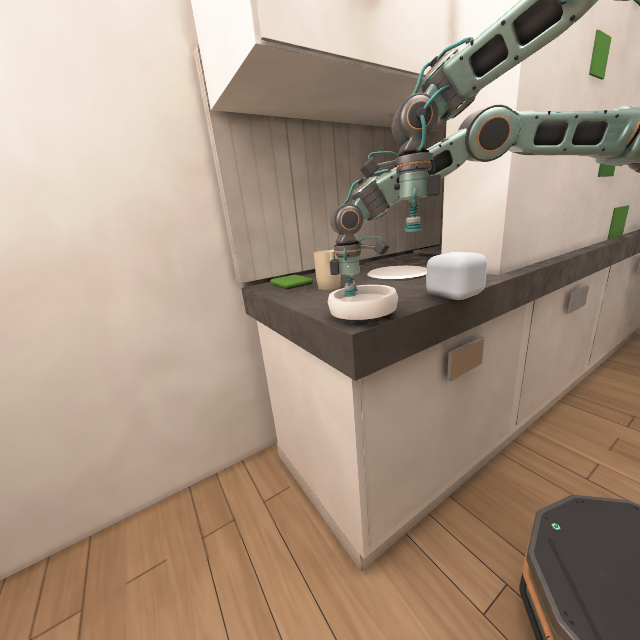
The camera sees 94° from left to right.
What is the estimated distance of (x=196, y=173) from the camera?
113.7 centimetres

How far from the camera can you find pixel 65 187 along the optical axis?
94.8 cm

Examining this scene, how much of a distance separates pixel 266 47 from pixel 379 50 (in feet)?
1.177

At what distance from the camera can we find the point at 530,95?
916mm

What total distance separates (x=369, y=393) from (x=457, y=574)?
2.443 ft

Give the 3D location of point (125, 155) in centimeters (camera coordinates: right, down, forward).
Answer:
(-66.8, -56.5, 101.0)

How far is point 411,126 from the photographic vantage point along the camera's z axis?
19.92 inches

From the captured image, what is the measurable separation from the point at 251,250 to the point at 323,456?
865 mm

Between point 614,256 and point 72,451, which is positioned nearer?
point 72,451

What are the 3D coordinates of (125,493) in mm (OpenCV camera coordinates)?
(-833, 743, 1261)

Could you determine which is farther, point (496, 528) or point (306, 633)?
point (496, 528)

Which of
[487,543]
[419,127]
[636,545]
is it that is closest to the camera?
[419,127]

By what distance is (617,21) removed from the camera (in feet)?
3.630

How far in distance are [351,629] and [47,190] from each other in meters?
1.628

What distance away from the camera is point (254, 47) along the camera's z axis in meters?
0.704

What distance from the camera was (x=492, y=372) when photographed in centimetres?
114.7

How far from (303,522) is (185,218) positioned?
130.0cm

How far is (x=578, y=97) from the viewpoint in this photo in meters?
1.077

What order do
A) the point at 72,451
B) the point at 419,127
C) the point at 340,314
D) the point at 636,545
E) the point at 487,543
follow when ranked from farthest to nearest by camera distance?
the point at 72,451 → the point at 487,543 → the point at 636,545 → the point at 340,314 → the point at 419,127

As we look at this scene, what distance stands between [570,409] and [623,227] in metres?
1.066

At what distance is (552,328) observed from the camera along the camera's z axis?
1377mm

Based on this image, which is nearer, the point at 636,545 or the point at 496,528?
the point at 636,545

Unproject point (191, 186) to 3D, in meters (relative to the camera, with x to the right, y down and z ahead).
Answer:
(-0.496, -0.516, 1.138)
